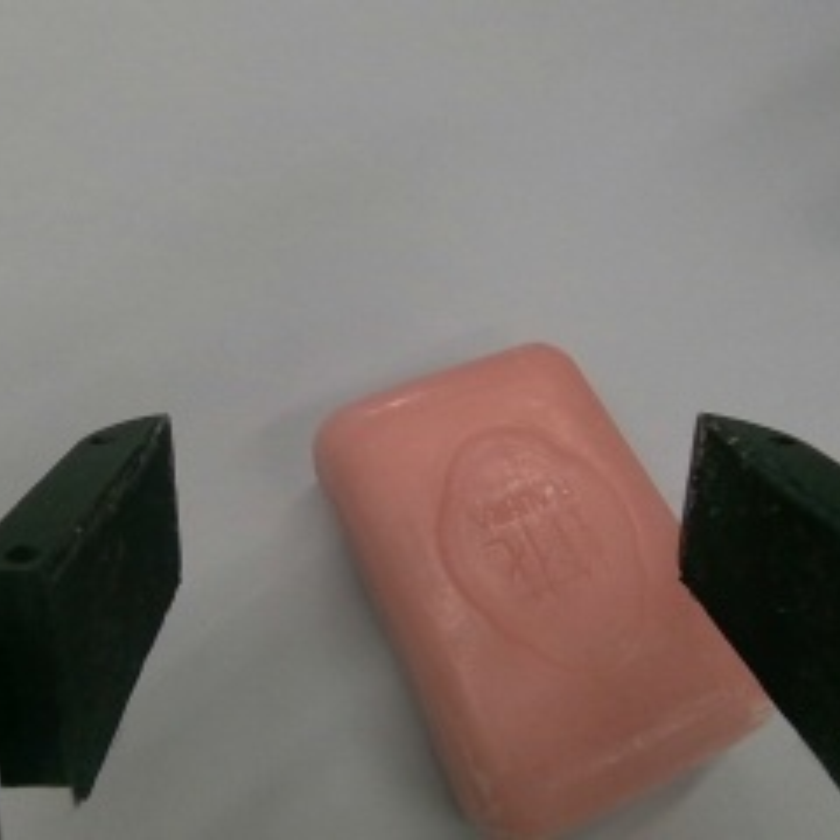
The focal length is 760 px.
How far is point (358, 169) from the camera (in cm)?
20.1
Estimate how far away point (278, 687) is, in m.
0.139
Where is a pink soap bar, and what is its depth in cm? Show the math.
Location: (537, 593)
Opposite edges: (426, 378), (634, 794)
Size in pixels = √((634 - 426)² + (794 - 378)²) = 465 px
True size ≈ 7.4 cm
Distance from the camera = focal length · true size / size in pixels = 760 · 7.4 / 465 = 12.1 cm
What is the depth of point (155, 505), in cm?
8.9
